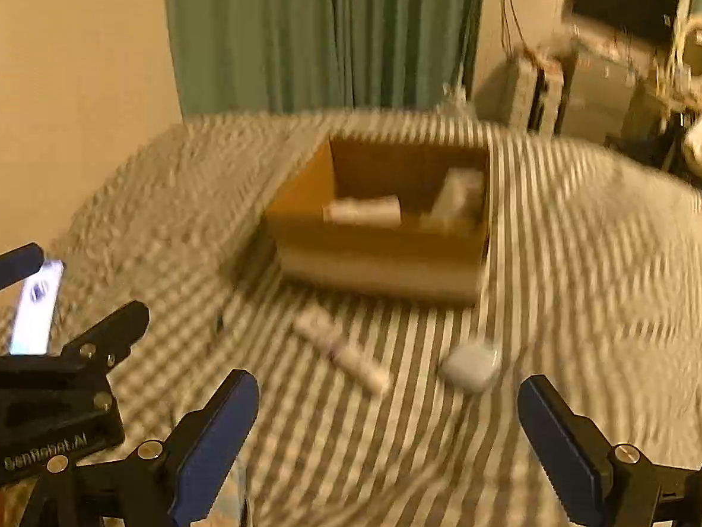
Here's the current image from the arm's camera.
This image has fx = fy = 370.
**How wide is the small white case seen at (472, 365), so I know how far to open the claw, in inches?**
Looks like 2.3in.

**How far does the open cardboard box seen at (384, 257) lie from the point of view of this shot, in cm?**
I'd say 34.6cm.

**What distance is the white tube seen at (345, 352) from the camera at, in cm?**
That's 33.1cm.

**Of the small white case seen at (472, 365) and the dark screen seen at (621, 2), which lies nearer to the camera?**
The small white case is closer to the camera.

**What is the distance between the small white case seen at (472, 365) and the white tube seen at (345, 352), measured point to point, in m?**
Straight line: 0.118m.

